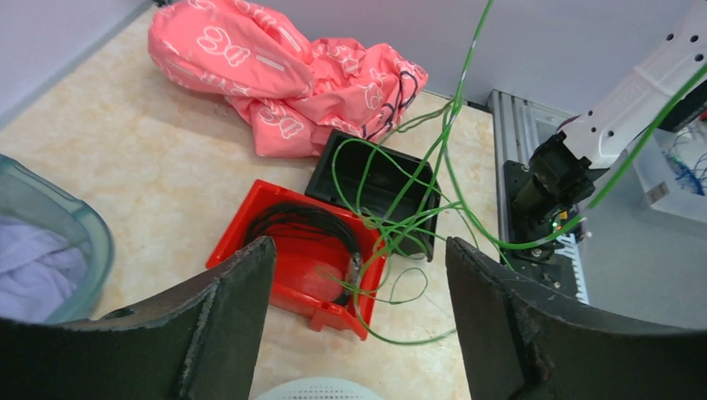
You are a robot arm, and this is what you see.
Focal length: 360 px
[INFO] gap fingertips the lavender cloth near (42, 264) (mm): 371
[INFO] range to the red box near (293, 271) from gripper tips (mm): 312
